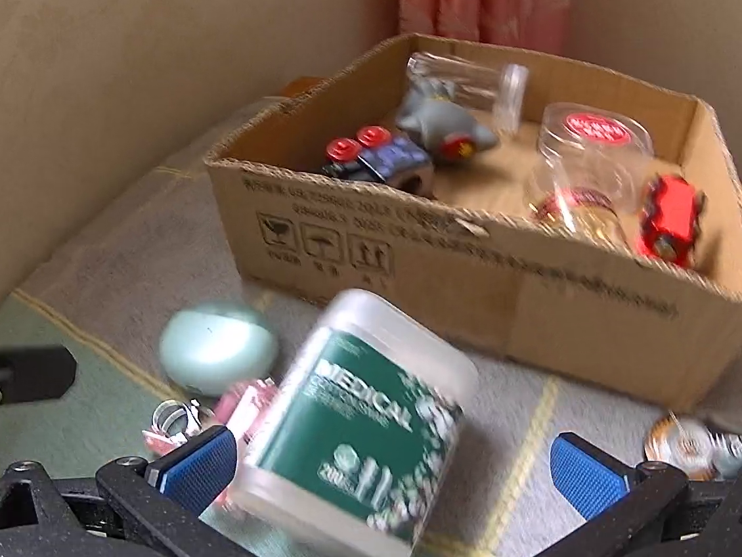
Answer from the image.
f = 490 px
Q1. Does the frosted white plastic tub located at column 356, row 429 measure less than 1 inch from side to side? Answer yes or no.
A1. no

Q2. What's the depth of the open box located at column 544, row 297 in this frame, in inches?
A2. approx. 7.4 inches

Q3. I'm trying to figure out if the red toy train car located at column 672, row 219 or the grey animal toy located at column 438, row 120 is closer to the camera. Which?
A3. the red toy train car

